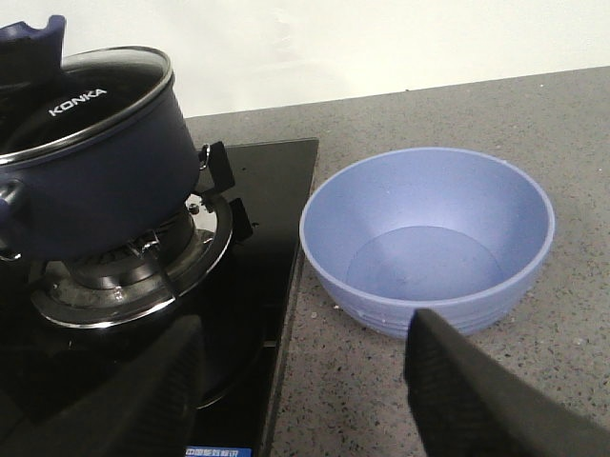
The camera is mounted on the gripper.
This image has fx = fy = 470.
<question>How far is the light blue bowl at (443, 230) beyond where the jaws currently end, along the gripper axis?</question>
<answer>23.9 cm</answer>
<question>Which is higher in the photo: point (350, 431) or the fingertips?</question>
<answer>the fingertips</answer>
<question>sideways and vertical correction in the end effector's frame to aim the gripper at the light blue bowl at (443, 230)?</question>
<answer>right: 10.9 cm, down: 6.6 cm</answer>
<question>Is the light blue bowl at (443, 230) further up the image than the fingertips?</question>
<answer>yes</answer>
